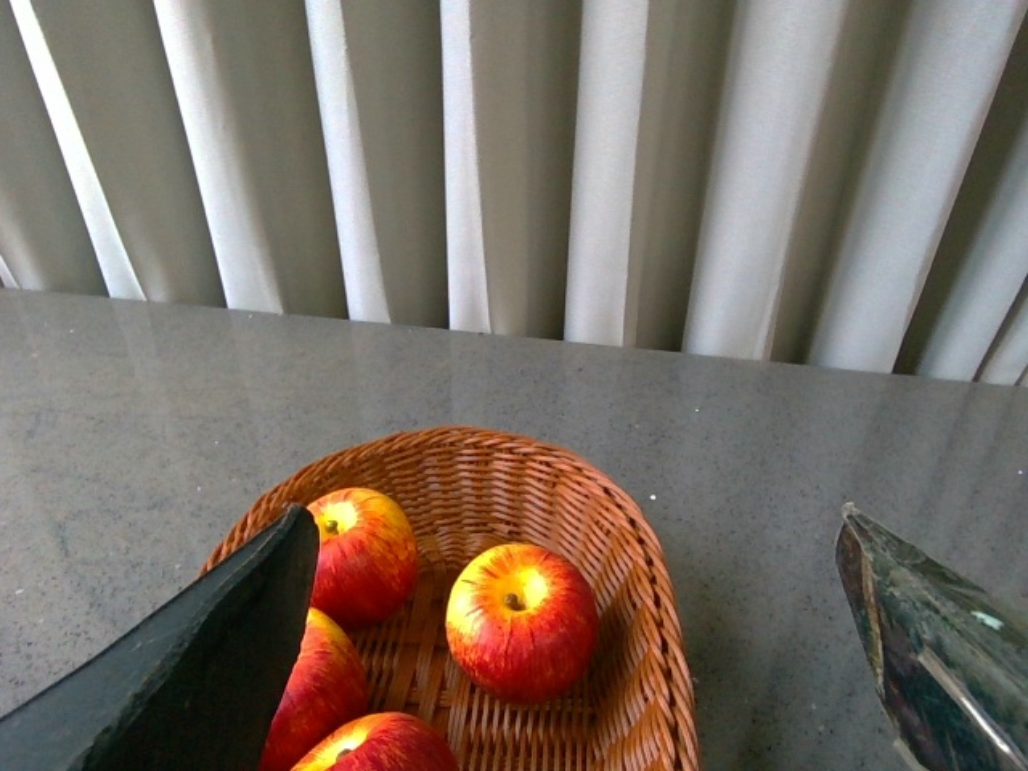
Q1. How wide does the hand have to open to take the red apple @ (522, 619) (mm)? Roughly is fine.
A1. 69 millimetres wide.

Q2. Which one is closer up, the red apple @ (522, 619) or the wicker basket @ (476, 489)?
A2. The red apple.

